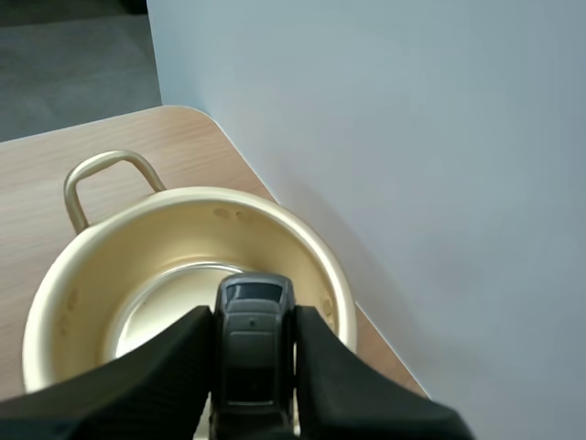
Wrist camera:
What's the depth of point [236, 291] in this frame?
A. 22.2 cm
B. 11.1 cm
B. 11.1 cm
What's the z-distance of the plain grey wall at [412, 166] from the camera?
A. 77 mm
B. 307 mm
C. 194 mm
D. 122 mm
C. 194 mm
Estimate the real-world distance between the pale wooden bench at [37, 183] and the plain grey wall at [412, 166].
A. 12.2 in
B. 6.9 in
A. 12.2 in
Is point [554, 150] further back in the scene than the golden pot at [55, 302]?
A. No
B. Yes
A. No
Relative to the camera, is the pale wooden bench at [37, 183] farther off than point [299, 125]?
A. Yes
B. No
A. Yes
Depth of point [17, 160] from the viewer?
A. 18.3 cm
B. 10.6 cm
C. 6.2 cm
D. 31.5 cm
D. 31.5 cm
